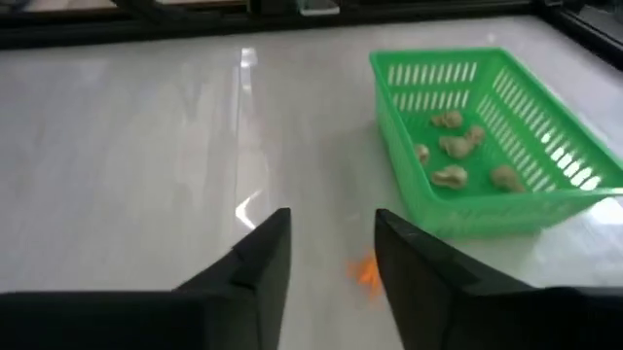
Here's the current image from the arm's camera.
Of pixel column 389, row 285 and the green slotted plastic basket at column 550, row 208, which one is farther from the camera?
the green slotted plastic basket at column 550, row 208

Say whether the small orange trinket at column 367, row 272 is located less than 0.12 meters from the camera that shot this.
no

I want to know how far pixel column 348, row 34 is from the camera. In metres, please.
0.406 meters

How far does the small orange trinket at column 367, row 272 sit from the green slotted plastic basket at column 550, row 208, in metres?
0.107 meters

